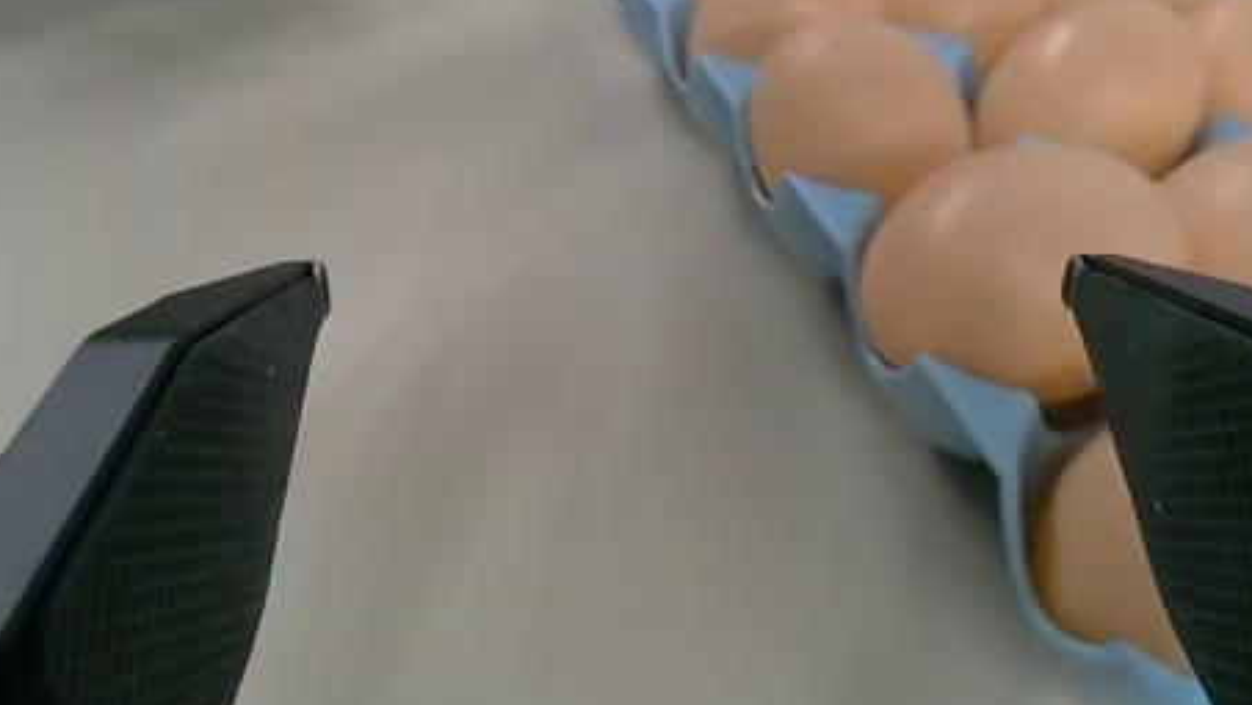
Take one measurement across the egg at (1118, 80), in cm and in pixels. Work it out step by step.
Physical span ≈ 4.2 cm
Edge pixels: (998, 61), (1205, 95)
Apparent span = √((1205 − 998)² + (95 − 61)²) = 210 px
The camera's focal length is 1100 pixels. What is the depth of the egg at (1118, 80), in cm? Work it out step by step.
Distance from the camera = focal length × physical span ÷ apparent span = 1100 × 4.2 ÷ 210 = 22.0 cm
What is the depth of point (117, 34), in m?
0.290
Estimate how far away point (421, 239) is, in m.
0.228
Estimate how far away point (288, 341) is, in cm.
9.6
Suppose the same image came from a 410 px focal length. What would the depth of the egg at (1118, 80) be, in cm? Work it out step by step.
Distance from the camera = focal length × physical span ÷ apparent span = 410 × 4.2 ÷ 210 = 8.2 cm
